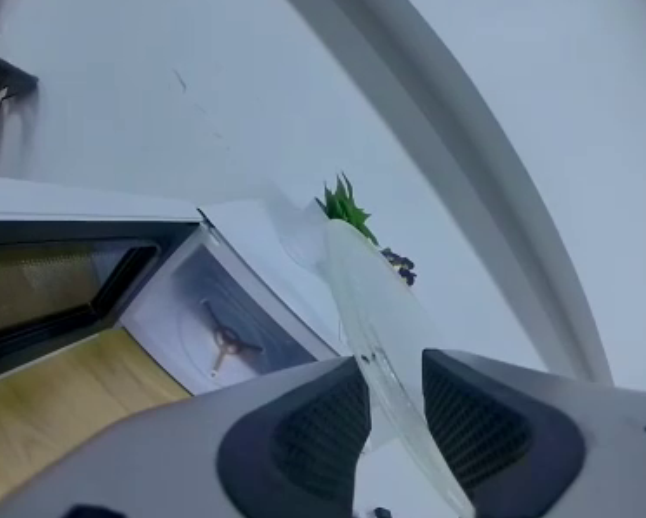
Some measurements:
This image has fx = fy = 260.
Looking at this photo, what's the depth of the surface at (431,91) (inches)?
21.4 inches, roughly.
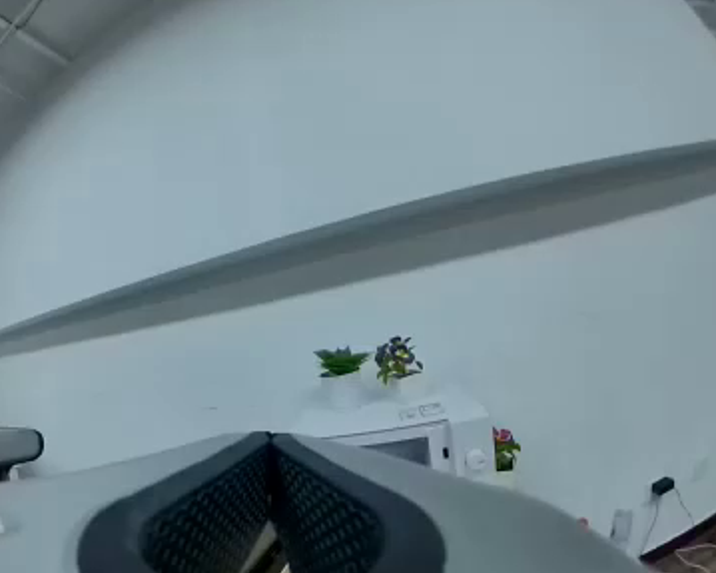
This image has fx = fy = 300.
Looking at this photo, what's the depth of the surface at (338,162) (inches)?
32.6 inches, roughly.
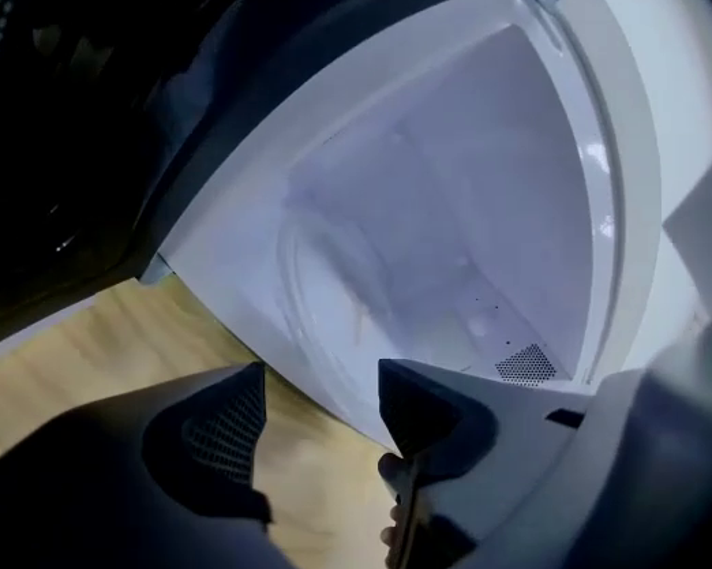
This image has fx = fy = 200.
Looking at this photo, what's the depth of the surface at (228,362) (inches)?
4.5 inches, roughly.
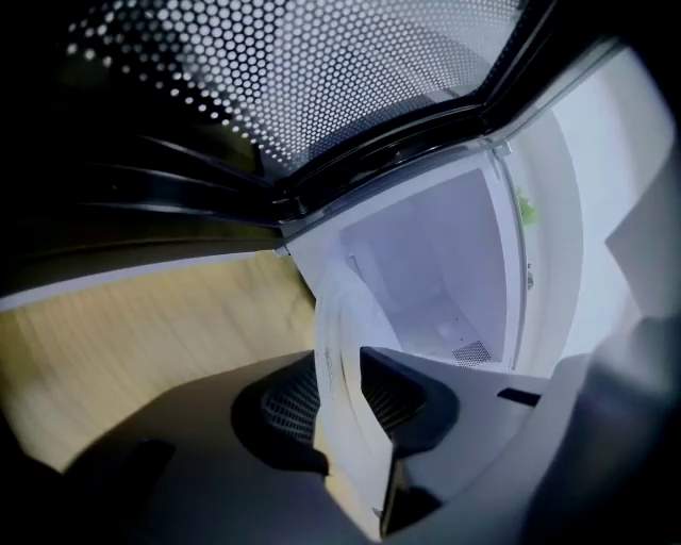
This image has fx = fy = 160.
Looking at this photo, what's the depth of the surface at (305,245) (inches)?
6.1 inches, roughly.
